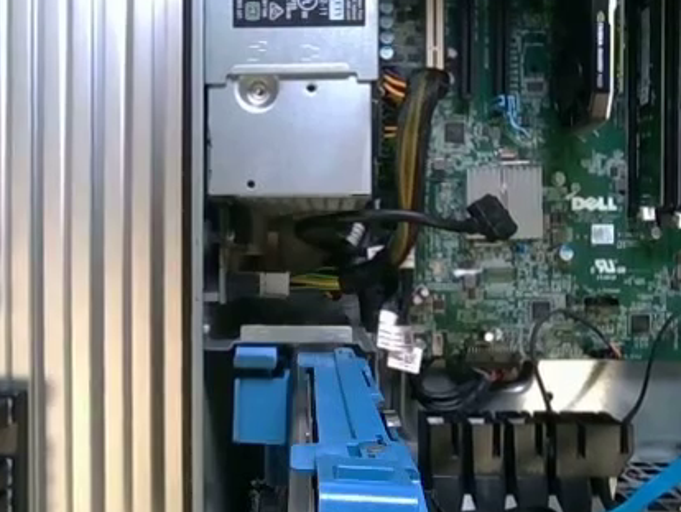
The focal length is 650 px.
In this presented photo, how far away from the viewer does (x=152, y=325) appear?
0.414 meters

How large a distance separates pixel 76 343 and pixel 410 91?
26.7cm

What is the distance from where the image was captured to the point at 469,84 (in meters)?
0.393

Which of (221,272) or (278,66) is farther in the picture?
(221,272)

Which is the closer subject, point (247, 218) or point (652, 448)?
point (247, 218)

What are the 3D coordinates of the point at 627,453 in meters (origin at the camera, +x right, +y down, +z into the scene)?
(0.139, 0.096, 0.322)

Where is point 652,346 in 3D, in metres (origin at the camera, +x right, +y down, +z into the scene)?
(0.186, 0.054, 0.399)

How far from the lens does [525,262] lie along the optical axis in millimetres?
398

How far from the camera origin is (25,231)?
0.414m

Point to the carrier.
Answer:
(351, 484)

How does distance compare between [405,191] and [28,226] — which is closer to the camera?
[405,191]

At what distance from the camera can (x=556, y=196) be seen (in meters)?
0.399

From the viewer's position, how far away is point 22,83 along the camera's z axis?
0.415 meters

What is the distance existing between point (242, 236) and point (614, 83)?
0.652ft

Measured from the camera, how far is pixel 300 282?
319 millimetres

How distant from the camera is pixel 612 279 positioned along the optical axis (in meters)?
0.399

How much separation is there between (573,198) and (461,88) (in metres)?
0.094

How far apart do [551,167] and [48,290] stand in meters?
0.328
